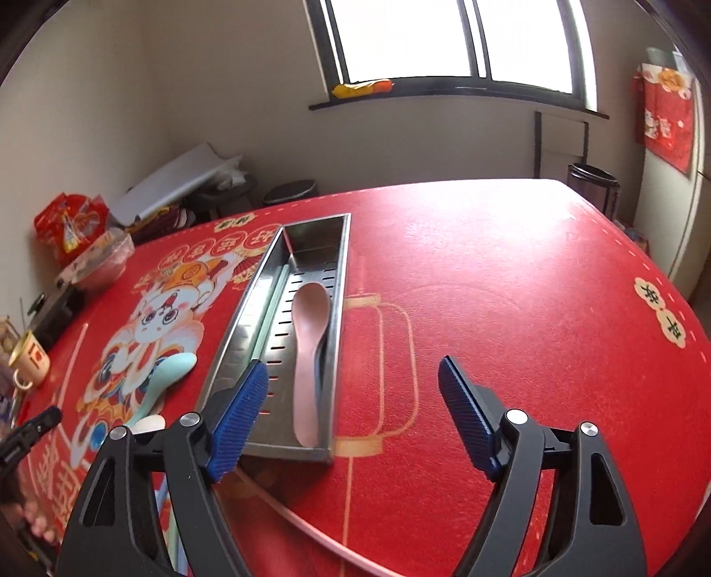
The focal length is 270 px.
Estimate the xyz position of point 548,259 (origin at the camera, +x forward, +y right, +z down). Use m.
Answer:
(0.258, 0.231, -0.042)

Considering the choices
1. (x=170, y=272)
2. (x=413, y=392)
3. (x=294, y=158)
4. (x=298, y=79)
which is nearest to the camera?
(x=413, y=392)

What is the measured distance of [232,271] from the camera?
367 millimetres

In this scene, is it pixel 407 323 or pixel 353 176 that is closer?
pixel 407 323

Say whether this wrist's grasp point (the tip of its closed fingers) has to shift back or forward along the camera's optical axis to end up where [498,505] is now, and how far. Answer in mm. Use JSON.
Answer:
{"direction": "back", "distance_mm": 90}

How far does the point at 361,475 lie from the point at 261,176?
131.3 centimetres

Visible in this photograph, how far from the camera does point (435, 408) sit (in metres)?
0.170

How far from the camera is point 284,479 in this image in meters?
0.147

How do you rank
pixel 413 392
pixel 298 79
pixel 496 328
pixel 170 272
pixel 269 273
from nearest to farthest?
pixel 413 392, pixel 496 328, pixel 269 273, pixel 170 272, pixel 298 79

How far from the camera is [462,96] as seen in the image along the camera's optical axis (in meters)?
0.881

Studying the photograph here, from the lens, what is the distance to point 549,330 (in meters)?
0.191

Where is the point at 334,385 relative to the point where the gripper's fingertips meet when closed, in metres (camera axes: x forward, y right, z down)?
(0.026, -0.010, 0.017)

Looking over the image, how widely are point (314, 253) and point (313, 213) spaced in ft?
0.479

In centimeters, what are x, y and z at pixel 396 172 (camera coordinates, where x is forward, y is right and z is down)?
(114.1, 20.6, -55.0)

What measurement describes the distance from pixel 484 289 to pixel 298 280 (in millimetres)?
203

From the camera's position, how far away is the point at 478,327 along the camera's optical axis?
214mm

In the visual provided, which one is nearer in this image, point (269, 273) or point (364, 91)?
point (269, 273)

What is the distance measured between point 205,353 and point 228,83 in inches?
49.75

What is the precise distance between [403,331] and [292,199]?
917mm

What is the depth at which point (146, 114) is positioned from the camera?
2.736 feet

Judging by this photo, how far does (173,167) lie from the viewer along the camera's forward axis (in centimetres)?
93.1

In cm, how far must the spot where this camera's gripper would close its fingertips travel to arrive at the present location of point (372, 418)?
6.7

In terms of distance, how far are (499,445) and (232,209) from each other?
1317 millimetres

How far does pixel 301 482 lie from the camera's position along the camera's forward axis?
14.4 cm

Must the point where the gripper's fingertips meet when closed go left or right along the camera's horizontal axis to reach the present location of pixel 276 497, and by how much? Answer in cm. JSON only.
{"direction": "left", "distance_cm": 4.9}

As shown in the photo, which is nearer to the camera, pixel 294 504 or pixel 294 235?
pixel 294 504

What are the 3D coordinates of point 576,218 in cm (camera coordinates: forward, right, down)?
(31.3, 35.8, -12.1)
